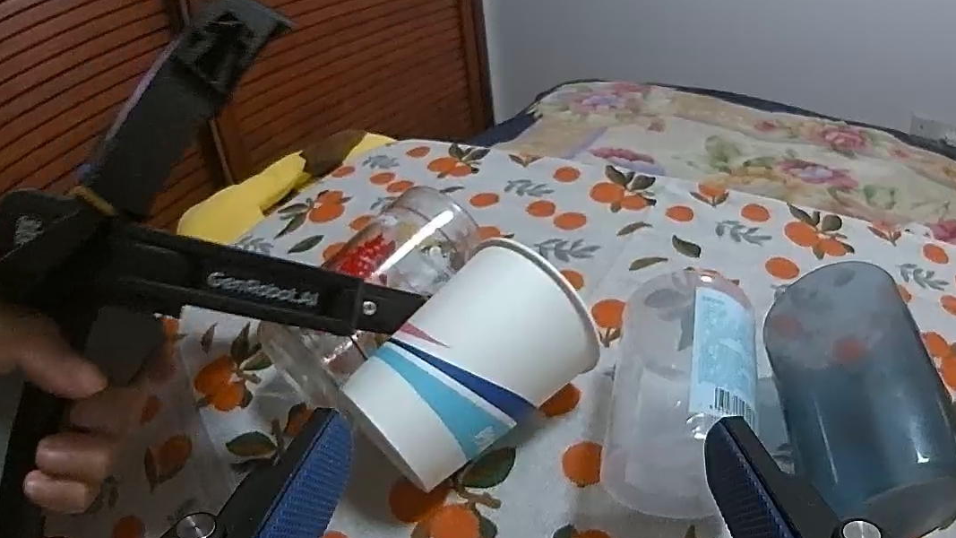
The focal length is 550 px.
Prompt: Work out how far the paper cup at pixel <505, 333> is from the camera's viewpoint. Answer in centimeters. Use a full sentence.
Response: Measured from the camera, the paper cup at pixel <505, 333> is 19.3 centimeters away.

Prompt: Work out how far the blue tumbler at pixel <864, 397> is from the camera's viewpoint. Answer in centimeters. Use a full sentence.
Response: Measured from the camera, the blue tumbler at pixel <864, 397> is 15.5 centimeters away.

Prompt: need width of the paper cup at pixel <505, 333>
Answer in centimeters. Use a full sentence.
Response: In reality, the paper cup at pixel <505, 333> is 5.6 centimeters wide.

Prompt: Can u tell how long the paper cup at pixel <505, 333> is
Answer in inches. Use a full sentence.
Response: In real life, the paper cup at pixel <505, 333> is about 3.5 inches long.

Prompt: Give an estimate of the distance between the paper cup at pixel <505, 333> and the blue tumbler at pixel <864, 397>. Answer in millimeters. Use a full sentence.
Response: Taking depth into account, the paper cup at pixel <505, 333> and the blue tumbler at pixel <864, 397> are 127 millimeters apart.

